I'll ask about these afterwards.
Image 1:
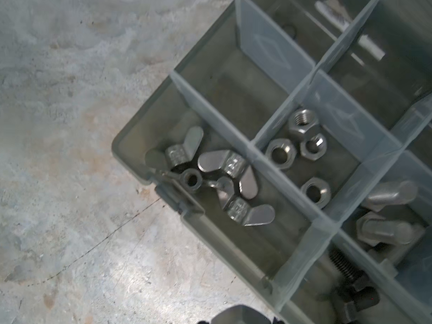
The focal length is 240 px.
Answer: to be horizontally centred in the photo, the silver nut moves left.
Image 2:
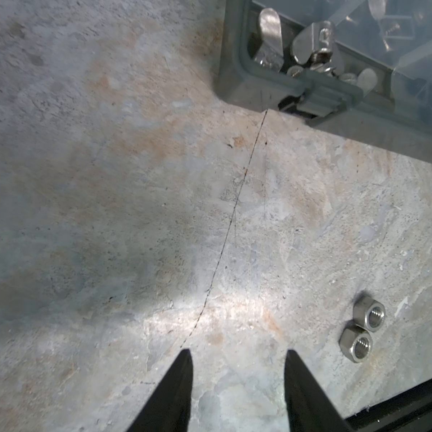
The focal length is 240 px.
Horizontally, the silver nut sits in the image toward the right.
